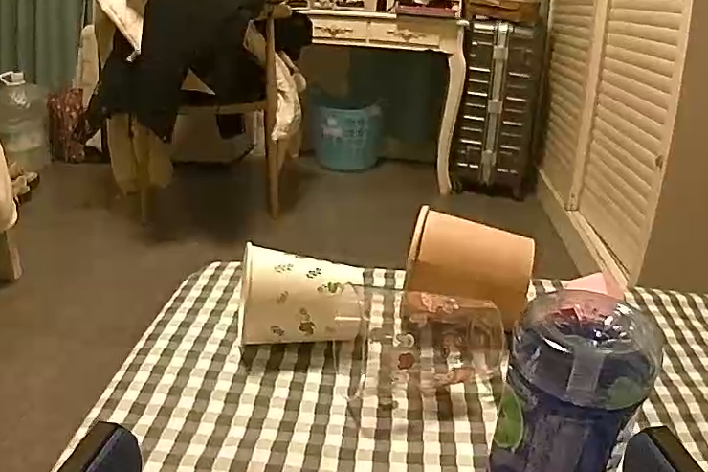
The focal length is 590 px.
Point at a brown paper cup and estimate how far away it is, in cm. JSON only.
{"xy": [458, 257], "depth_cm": 40.3}
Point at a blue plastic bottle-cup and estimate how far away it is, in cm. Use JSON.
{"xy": [586, 356], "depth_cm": 22.8}
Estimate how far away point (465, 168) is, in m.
2.315
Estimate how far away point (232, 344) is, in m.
0.400
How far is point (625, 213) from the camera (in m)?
1.440
